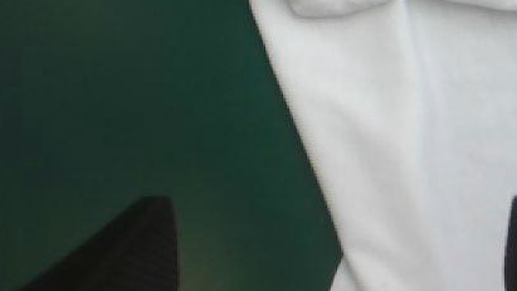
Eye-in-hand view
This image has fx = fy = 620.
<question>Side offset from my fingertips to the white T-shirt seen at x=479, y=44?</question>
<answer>To line the gripper up with the white T-shirt seen at x=479, y=44, it needs to move 7.2 cm to the right.</answer>
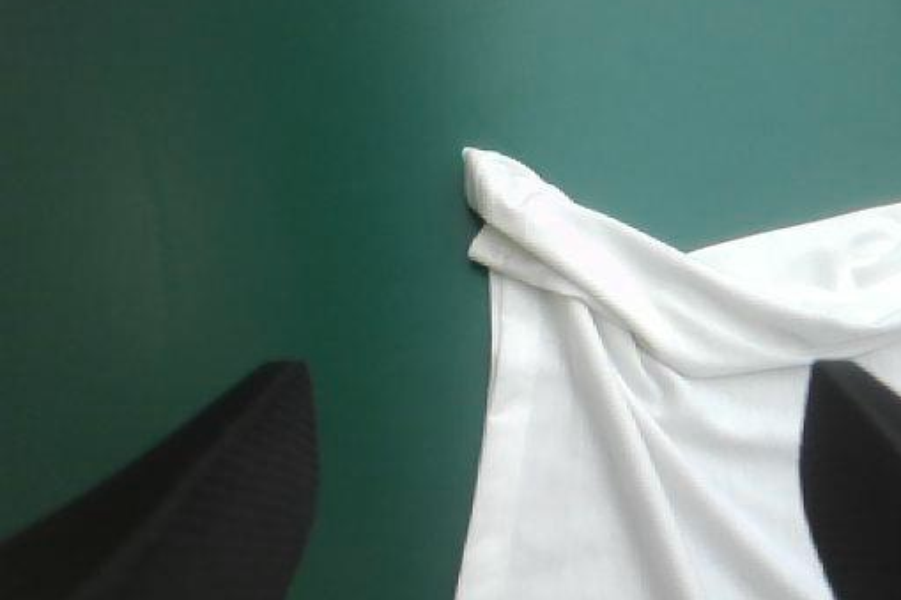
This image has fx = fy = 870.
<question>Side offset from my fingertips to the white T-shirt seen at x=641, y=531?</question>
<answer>To line the gripper up with the white T-shirt seen at x=641, y=531, it needs to move 3.9 cm to the right.</answer>
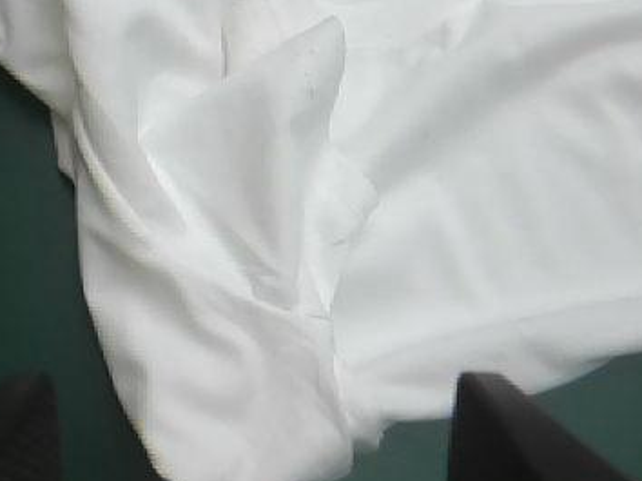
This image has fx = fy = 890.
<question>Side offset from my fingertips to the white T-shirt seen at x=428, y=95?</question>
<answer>To line the gripper up with the white T-shirt seen at x=428, y=95, it needs to move 7.8 cm to the right.</answer>
